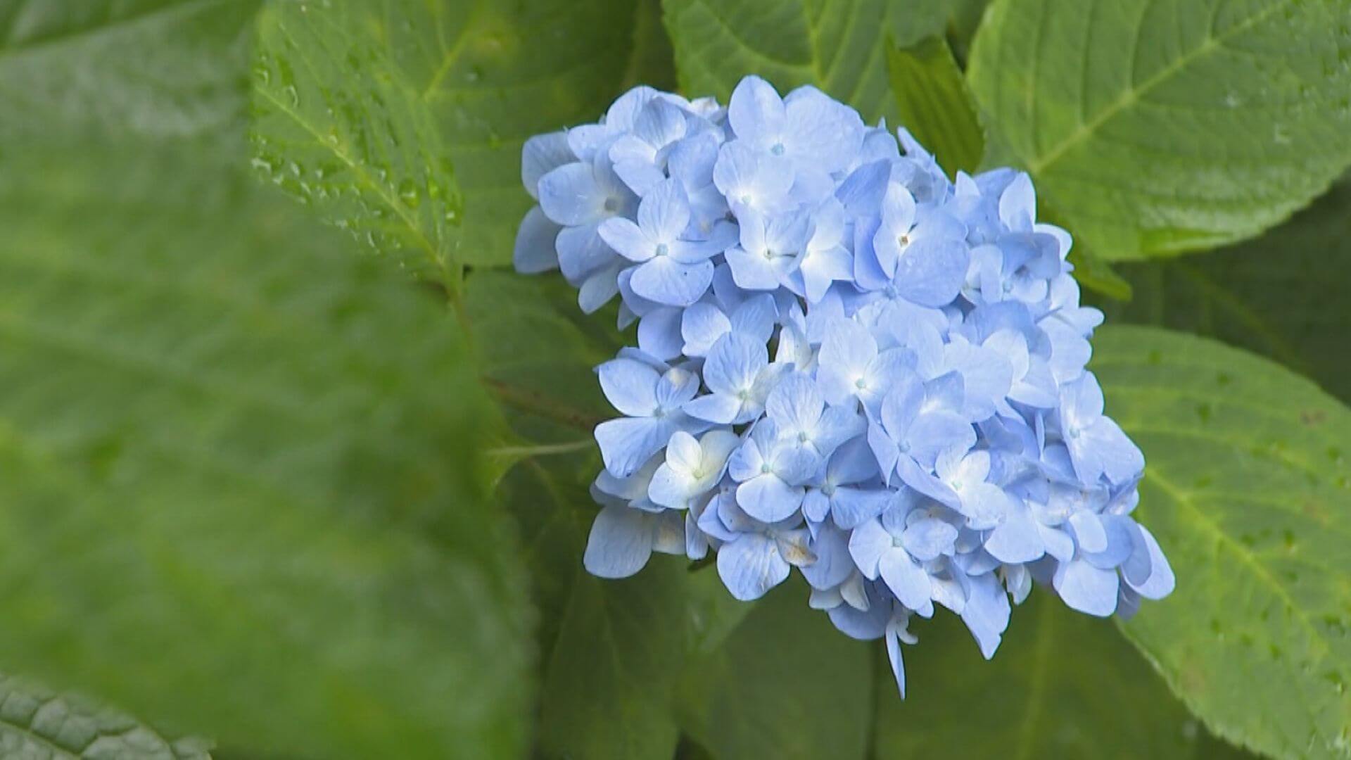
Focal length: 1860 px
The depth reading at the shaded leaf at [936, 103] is 47.2 centimetres.
